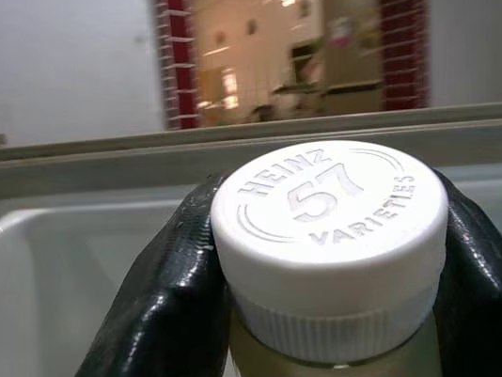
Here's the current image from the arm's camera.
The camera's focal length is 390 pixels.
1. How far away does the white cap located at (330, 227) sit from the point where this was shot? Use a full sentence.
In this image, the depth of the white cap located at (330, 227) is roughly 59 mm.
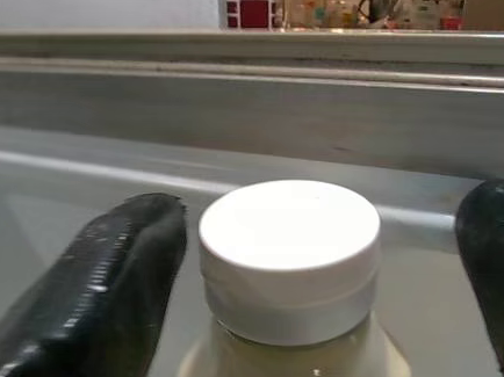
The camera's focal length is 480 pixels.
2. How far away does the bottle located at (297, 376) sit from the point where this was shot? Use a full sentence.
In this image, the depth of the bottle located at (297, 376) is roughly 84 mm.
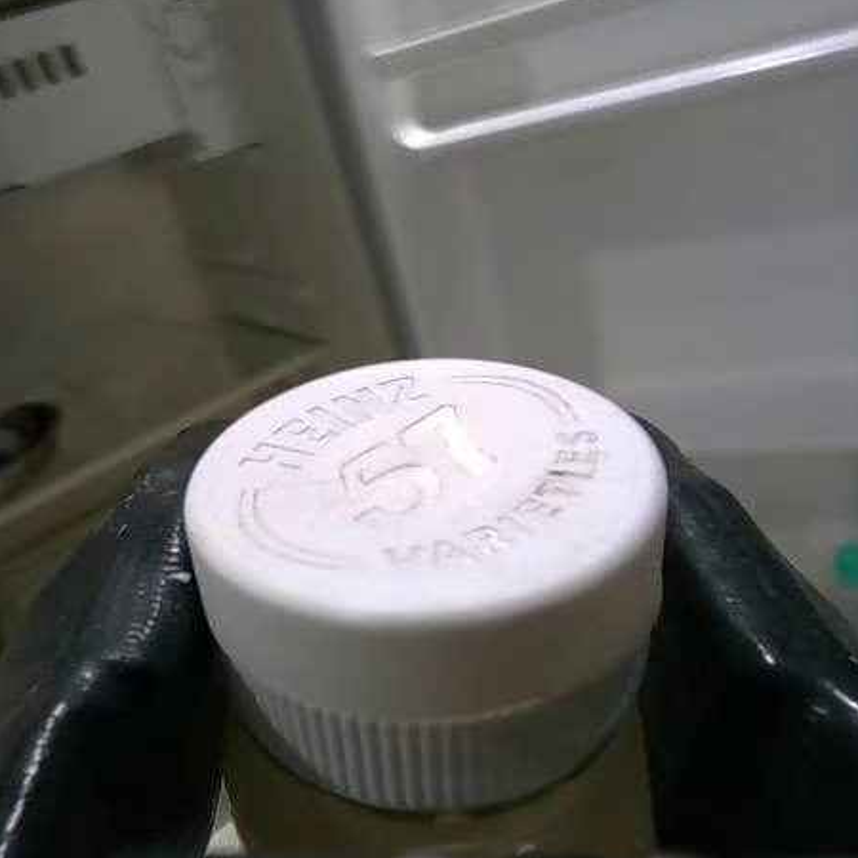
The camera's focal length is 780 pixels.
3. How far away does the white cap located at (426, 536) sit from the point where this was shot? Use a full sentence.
In this image, the depth of the white cap located at (426, 536) is roughly 59 mm.
